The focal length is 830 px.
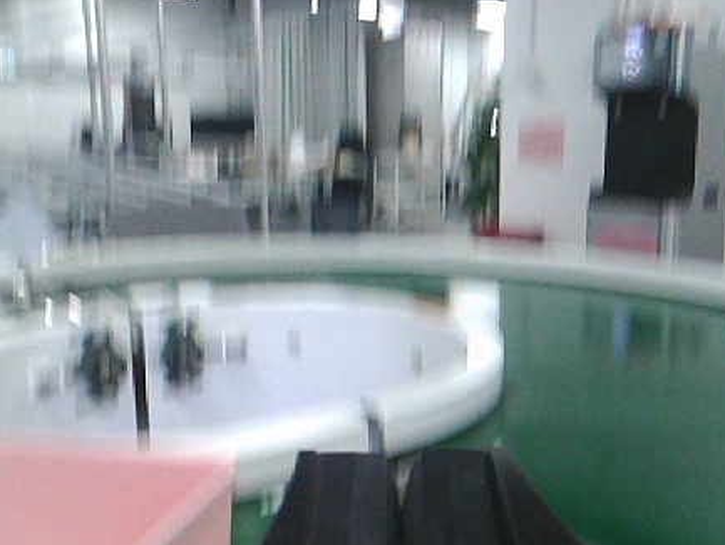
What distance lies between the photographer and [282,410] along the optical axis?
1.149 metres

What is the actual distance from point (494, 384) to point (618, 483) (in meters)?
0.184

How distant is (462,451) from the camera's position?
11.7 centimetres

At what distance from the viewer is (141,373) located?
1.088 m

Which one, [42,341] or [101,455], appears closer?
[101,455]

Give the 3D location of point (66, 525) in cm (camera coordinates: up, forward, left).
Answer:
(-14.0, 46.6, 16.4)

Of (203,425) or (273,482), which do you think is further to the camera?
(203,425)

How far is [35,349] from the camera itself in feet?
3.259

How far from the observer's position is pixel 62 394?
1.013 metres

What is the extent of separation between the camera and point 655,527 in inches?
22.07

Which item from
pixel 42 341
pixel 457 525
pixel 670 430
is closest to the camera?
pixel 457 525

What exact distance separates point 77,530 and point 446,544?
419 mm

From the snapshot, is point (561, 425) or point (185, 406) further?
point (185, 406)

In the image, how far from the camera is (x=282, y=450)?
25.07 inches

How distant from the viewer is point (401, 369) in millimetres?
1072

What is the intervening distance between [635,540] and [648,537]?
11 mm

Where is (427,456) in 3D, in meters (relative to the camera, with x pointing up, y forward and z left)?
(-0.026, 0.114, -0.009)

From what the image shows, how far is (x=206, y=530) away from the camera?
0.402 metres

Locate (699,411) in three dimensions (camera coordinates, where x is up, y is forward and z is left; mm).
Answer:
(-133, 780, -322)

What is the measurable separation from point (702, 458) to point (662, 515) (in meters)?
0.117

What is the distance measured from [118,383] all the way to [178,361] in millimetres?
82

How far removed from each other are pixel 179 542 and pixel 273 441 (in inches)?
10.35

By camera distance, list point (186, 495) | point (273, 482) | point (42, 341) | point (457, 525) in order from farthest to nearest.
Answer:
point (42, 341) → point (273, 482) → point (186, 495) → point (457, 525)
